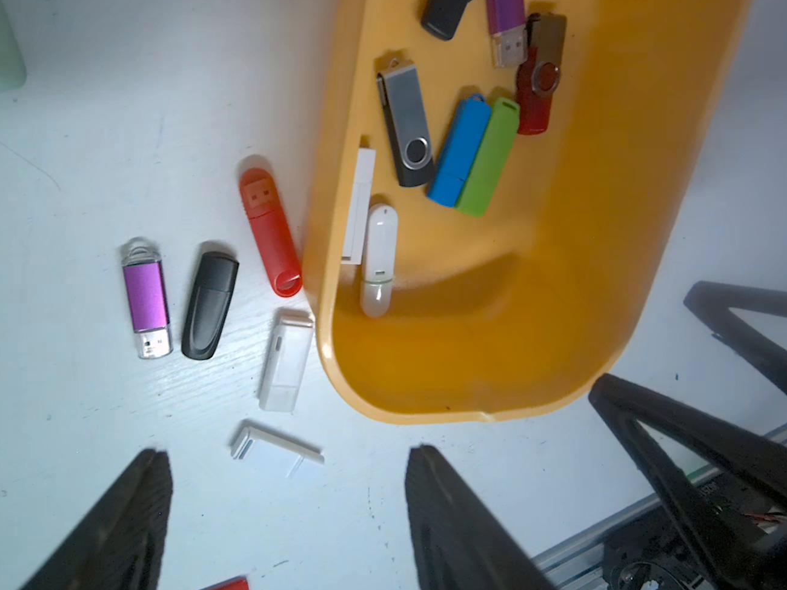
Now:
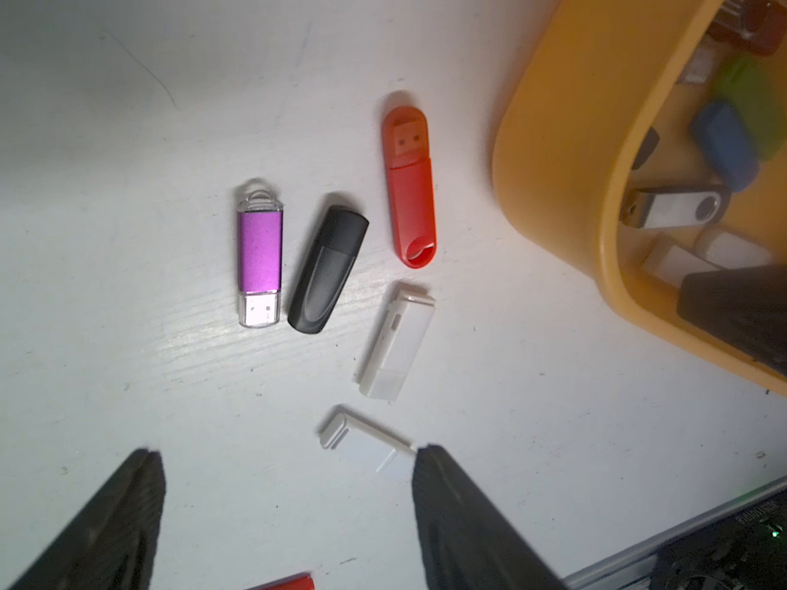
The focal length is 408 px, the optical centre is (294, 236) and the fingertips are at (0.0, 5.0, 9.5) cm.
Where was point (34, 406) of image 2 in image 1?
out of view
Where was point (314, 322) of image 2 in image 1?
[202, 350]
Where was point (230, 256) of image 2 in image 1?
[123, 302]
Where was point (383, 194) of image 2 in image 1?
[251, 238]
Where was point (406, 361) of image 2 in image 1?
[296, 377]
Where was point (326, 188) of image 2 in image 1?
[200, 238]
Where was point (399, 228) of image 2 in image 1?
[267, 265]
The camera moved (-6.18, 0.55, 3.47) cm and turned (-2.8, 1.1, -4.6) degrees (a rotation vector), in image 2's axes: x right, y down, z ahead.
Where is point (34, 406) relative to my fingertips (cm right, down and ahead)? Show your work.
Same point in image 1: out of view, so can't triangulate
Depth by eye ≈ 16.1 cm
Right of the camera ≈ -10.3 cm
Down from the camera ≈ 6.3 cm
From the fingertips = (right, down, depth) − fingertips = (-10.3, 6.3, 16.1) − (0.0, 5.0, 9.5) = (-10.3, 1.3, 6.6) cm
Between the fingers? no
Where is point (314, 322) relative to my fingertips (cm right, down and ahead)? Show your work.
Same point in image 1: (202, 350)
Lens distortion: small
Without the rotation = (202, 350) rotated by (2.8, -1.1, 4.6) degrees = (187, 321)
Parallax in x = 187 − 314 = -127 px
Pixels from centre = 187 − 294 = -107 px
Depth = (focal length × move right − pixels from centre × move ahead) / parallax = (408 × (-6.18) − (-107) × 3.47) / (-127) = (-2521.44 − (-371.29)) / (-127) = -2150.15 / (-127) = 16.9 cm
Right of the camera ≈ 0.8 cm
Down from the camera ≈ 3.3 cm
From the fingertips = (right, down, depth) − fingertips = (0.8, 3.3, 16.9) − (0.0, 5.0, 9.5) = (0.8, -1.7, 7.4) cm
Between the fingers? no
